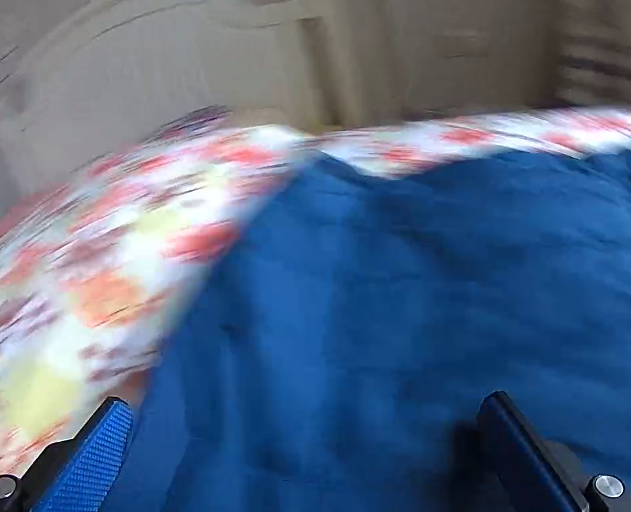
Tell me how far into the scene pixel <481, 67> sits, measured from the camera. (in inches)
Maybe 44.7 inches.
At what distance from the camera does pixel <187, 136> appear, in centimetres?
That's 62.1 centimetres.
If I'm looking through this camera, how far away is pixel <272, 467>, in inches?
Estimated at 4.4 inches.
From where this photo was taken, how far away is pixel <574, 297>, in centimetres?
Maybe 13.5 centimetres.
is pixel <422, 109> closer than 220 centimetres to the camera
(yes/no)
Yes
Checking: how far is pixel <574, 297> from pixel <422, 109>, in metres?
approx 1.217 metres
